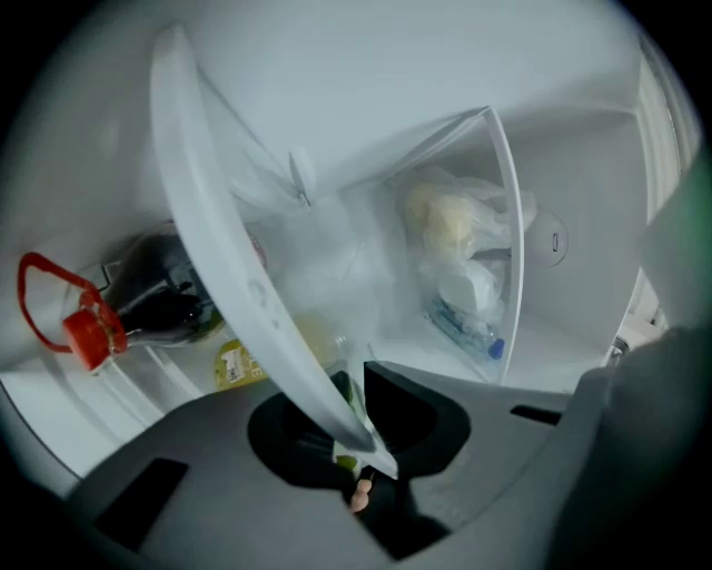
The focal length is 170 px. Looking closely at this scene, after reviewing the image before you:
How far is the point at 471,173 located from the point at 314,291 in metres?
0.437

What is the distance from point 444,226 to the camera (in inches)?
9.93

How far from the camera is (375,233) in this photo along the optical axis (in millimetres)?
382

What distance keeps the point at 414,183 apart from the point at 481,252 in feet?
0.604

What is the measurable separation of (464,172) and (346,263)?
1.088 feet

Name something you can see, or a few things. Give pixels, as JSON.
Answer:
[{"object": "shelf", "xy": [239, 267]}]

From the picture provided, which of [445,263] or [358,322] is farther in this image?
[358,322]

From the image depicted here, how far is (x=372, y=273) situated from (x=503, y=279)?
0.904 ft

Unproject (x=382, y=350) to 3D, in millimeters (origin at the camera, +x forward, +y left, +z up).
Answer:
(429, -72, -179)

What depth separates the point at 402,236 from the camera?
1.308 feet

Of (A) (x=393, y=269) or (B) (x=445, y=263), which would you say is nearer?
(B) (x=445, y=263)

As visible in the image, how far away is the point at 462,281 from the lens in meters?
0.261

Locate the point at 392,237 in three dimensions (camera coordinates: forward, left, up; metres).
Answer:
(0.394, -0.089, 0.111)

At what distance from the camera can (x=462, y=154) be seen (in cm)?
26.5

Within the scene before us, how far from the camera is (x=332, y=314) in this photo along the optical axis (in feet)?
1.351

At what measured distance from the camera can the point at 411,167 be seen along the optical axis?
0.929 feet

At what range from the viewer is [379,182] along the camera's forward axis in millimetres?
349

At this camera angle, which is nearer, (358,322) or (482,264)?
(482,264)
